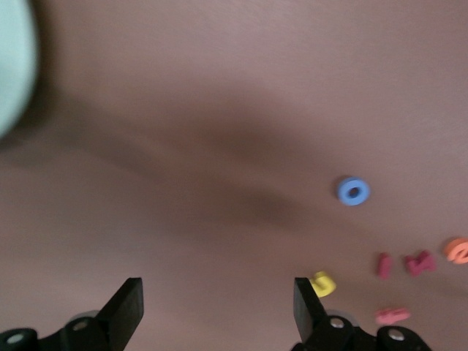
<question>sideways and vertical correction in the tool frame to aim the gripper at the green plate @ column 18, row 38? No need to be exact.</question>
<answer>It's 0.14 meters left and 0.15 meters up in the gripper's frame.</answer>
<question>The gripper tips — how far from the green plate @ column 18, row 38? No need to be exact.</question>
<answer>Close to 0.21 meters.</answer>
